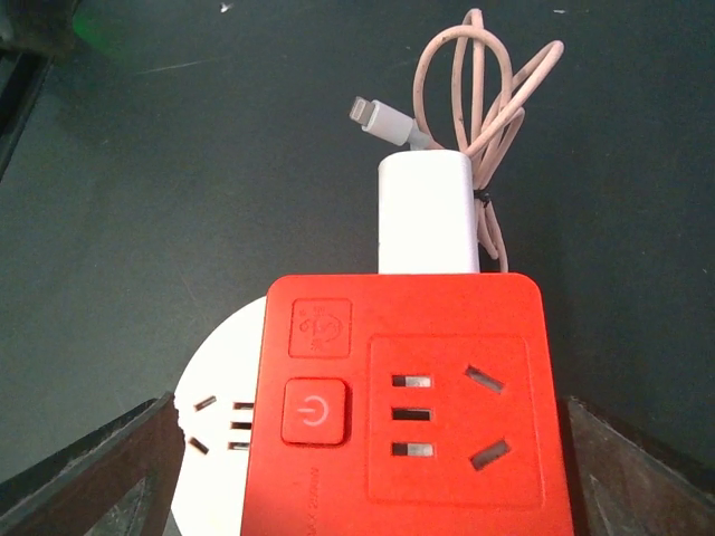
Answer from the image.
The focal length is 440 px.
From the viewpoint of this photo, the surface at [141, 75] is 26 cm away.
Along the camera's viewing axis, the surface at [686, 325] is 17 cm out.
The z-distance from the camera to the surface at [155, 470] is 9 cm.
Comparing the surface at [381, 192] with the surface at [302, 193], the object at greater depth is the surface at [302, 193].
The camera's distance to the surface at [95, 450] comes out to 7 cm.
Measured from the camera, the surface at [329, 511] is 8 cm away.
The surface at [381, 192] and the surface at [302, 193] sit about 10 cm from each other.
